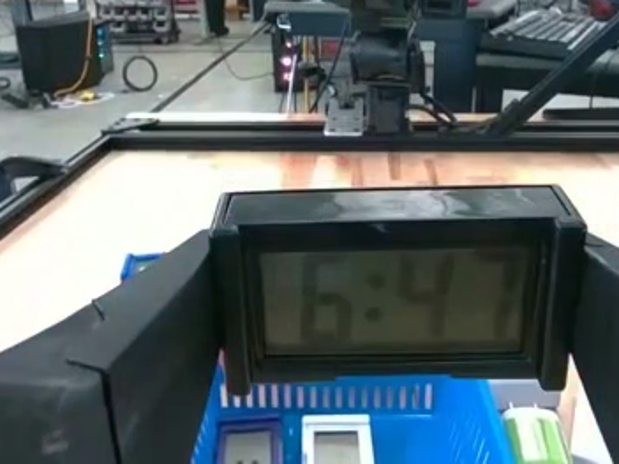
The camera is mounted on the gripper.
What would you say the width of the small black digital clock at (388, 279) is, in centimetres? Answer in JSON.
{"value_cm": 3}
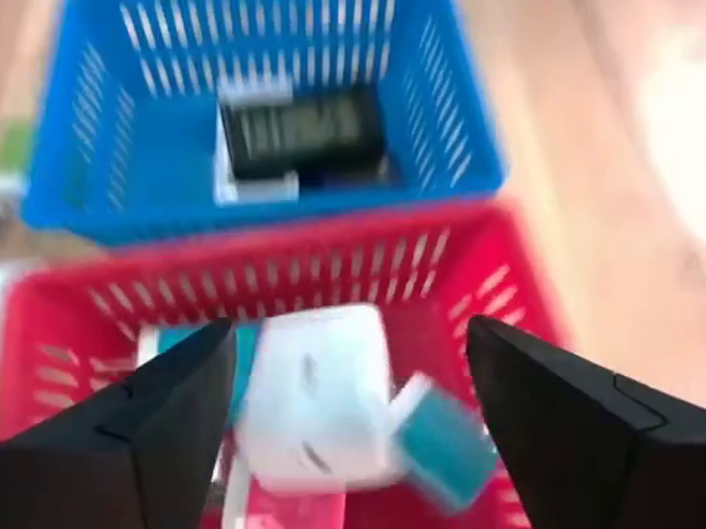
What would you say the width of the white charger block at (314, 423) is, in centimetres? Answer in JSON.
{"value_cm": 4}
